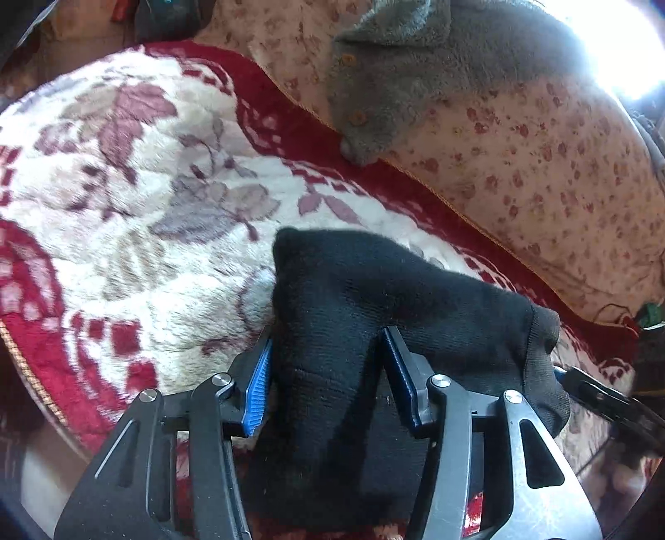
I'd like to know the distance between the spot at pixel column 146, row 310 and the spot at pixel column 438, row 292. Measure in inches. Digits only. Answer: 7.5
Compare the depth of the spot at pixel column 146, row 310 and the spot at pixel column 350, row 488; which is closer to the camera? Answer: spot at pixel column 350, row 488
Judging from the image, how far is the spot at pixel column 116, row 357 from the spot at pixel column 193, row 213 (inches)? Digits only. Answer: 5.8
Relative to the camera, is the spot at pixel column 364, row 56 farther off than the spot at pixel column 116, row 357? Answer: Yes.
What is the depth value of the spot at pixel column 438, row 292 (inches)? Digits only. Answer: 5.3
